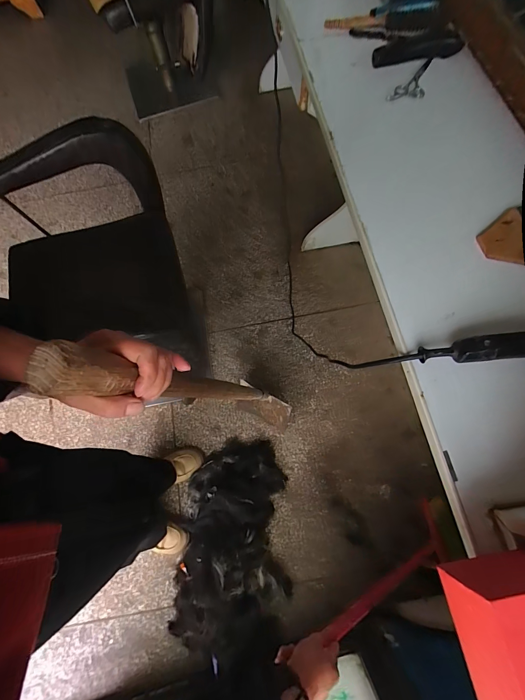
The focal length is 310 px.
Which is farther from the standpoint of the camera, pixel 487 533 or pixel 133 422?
pixel 133 422

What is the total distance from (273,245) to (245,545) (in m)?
1.155

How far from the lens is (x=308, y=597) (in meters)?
0.952

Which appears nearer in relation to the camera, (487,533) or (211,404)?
(487,533)

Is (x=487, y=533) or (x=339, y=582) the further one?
(x=339, y=582)

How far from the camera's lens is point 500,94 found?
595mm

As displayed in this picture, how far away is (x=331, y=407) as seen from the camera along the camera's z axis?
3.794 ft

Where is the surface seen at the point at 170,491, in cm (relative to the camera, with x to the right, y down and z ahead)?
(-32.0, 48.8, 107.6)

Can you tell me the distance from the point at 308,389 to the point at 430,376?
0.770 metres

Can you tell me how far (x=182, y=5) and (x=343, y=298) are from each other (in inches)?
55.54

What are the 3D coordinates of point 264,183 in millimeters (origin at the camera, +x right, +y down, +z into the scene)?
(12, -806, 1511)

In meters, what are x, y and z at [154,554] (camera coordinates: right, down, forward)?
(-0.353, 0.668, 1.016)

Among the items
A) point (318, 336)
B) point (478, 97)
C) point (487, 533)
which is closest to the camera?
point (487, 533)

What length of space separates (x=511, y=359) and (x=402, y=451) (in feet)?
2.552

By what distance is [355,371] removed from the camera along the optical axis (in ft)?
3.921

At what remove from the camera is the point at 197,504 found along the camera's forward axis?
1006mm

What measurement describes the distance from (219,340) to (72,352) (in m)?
1.061

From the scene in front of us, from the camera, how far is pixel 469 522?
0.368m

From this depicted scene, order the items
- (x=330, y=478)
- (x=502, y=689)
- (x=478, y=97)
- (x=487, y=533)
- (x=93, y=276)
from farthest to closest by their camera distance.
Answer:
(x=330, y=478)
(x=93, y=276)
(x=478, y=97)
(x=487, y=533)
(x=502, y=689)

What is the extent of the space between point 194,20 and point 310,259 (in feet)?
3.863

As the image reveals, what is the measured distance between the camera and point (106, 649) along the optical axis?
949 millimetres

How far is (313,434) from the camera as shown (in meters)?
1.124

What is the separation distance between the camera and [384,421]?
3.683ft
